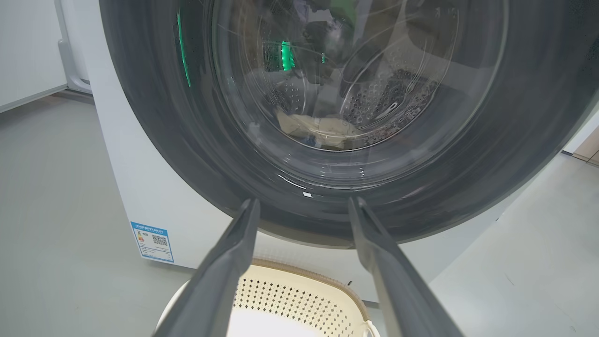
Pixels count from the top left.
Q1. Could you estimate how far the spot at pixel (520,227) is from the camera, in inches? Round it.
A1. 37 inches

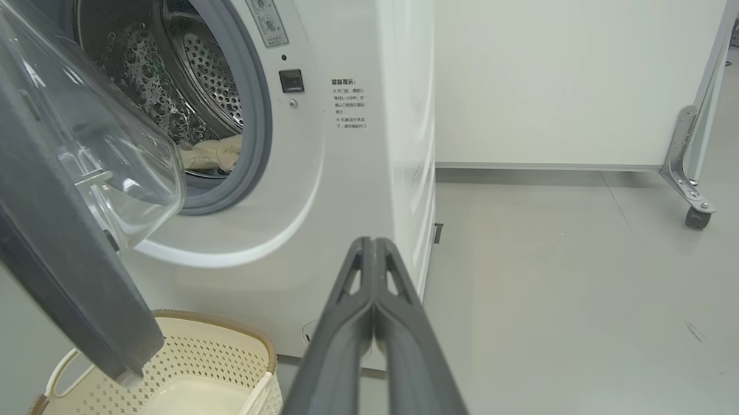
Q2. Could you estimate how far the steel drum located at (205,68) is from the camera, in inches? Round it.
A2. 26 inches

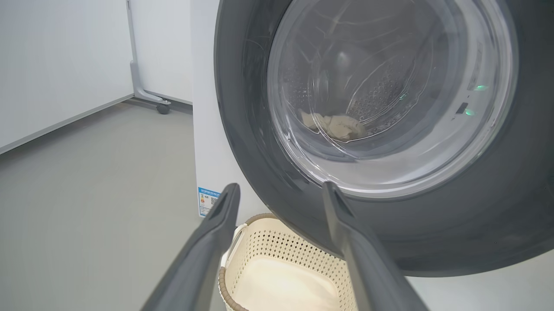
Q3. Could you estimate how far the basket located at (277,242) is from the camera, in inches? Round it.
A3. 19 inches

